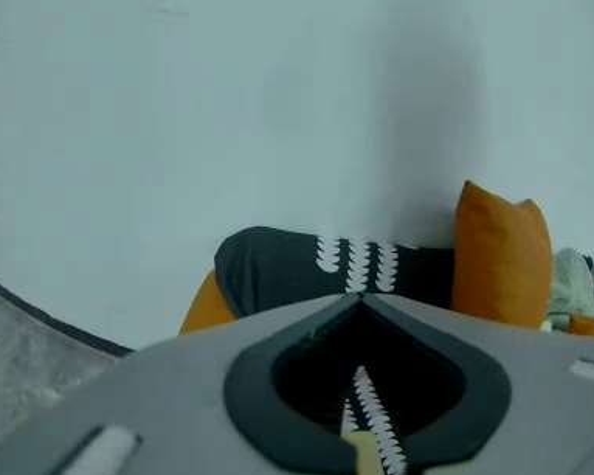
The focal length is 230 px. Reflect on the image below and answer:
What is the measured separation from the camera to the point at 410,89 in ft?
1.111

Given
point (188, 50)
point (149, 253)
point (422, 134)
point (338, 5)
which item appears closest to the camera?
point (338, 5)

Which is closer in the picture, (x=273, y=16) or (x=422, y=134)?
(x=273, y=16)

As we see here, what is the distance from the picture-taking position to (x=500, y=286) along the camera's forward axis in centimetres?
31.7

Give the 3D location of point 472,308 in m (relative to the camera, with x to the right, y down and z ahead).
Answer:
(0.304, 0.146, 0.352)

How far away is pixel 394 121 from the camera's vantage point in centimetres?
37.1

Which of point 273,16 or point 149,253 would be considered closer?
point 273,16

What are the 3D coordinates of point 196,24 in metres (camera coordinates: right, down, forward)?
(-0.194, -0.334, 0.292)

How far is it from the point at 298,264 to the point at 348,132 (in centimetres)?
25.9

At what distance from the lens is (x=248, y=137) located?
15.29 inches

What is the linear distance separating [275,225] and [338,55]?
0.337 meters

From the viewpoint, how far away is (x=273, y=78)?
0.339 metres

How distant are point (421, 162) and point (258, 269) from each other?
1.243 feet

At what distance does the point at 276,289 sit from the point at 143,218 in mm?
300

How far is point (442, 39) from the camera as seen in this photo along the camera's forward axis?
28.2cm

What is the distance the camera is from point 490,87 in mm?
320

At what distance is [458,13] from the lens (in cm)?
24.7

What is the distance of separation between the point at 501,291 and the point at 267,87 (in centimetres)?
54.2

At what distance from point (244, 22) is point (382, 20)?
0.242 meters

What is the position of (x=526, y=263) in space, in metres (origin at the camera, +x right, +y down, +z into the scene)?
(0.420, 0.075, 0.316)

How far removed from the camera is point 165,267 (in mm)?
516

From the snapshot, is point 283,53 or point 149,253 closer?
point 283,53

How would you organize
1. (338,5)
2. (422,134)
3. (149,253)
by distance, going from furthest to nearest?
(149,253)
(422,134)
(338,5)
